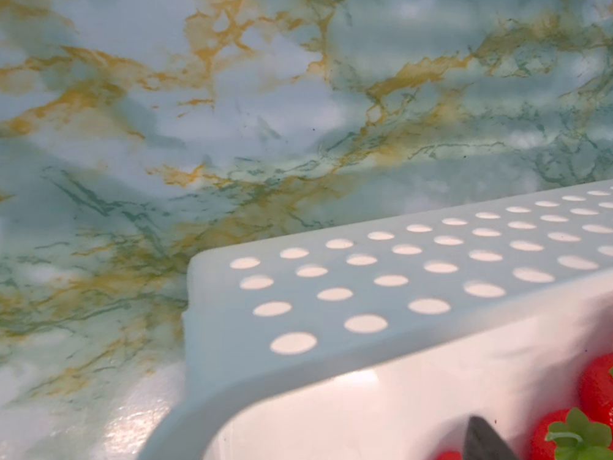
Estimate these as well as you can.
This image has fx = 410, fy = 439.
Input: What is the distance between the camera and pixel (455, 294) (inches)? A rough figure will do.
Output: 3 in
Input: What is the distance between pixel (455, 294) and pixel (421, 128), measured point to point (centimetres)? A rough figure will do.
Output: 9 cm
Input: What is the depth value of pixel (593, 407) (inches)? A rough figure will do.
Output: 9 in
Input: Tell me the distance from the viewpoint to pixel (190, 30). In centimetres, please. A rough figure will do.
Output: 12 cm
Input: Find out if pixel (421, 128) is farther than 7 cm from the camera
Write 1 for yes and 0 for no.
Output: 1
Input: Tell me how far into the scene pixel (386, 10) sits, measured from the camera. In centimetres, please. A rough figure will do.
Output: 14 cm
